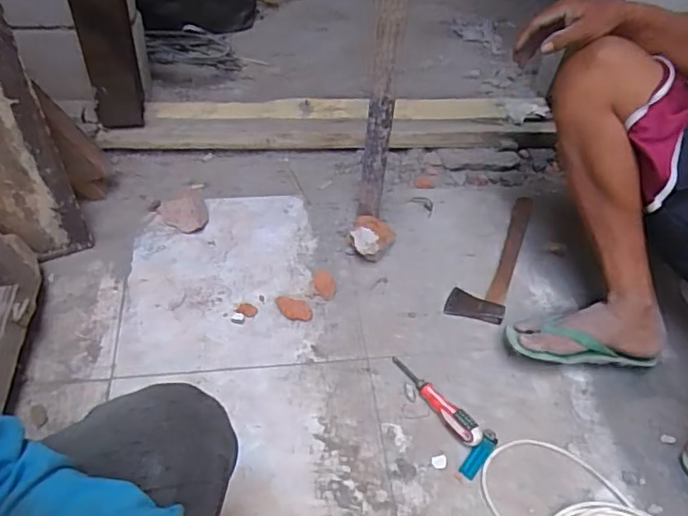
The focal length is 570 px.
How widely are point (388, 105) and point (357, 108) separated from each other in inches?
14.80

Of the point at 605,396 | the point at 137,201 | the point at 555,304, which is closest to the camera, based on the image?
the point at 605,396

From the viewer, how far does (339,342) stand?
933mm

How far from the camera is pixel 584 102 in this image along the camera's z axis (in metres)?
0.835

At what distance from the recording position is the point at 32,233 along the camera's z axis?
97.0 centimetres

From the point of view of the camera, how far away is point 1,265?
2.775 feet

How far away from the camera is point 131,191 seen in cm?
114.5

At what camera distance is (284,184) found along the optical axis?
3.919 ft

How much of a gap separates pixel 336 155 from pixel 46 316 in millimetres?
647

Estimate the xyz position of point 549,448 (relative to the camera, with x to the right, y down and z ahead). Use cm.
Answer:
(30.1, 27.9, 83.1)

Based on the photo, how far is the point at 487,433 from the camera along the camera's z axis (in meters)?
0.828

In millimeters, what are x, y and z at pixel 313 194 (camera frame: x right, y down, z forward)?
(-63, -131, 1182)

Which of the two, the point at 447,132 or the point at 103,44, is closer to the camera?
the point at 103,44

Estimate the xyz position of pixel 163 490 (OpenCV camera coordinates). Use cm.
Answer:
(-13.1, 16.8, 41.2)

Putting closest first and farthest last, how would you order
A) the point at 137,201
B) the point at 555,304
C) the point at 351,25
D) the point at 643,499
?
1. the point at 643,499
2. the point at 555,304
3. the point at 137,201
4. the point at 351,25

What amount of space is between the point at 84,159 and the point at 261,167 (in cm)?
34.6

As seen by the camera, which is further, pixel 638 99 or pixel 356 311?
pixel 356 311

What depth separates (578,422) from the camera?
2.835 ft

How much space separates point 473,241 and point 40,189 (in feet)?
2.527

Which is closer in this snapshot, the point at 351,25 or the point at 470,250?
the point at 470,250

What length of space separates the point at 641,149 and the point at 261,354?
0.648 metres

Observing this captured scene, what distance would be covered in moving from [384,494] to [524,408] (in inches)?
10.06

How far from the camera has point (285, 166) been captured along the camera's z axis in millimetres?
1217
